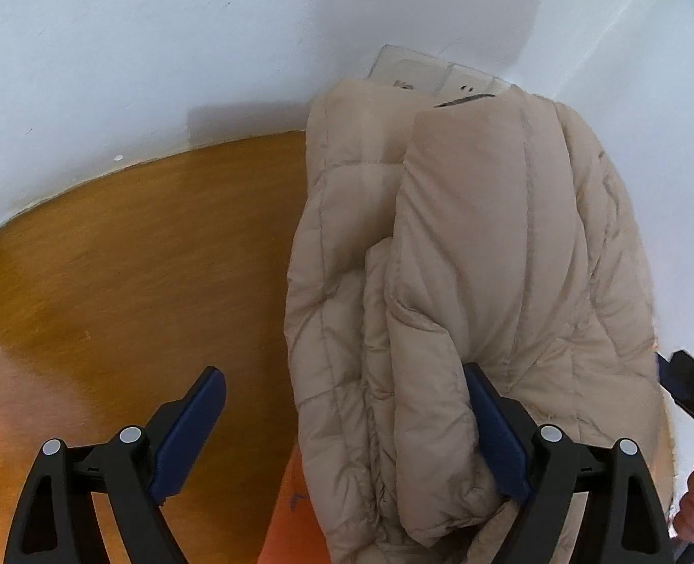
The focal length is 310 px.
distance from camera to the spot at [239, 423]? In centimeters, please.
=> Approximately 14.0 cm
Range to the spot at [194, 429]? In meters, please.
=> Approximately 0.077 m
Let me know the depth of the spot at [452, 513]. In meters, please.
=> Approximately 0.067 m
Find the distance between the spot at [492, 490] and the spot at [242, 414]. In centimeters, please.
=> Approximately 12.1 cm
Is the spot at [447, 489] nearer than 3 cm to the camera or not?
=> No
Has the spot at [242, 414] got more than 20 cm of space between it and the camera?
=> No
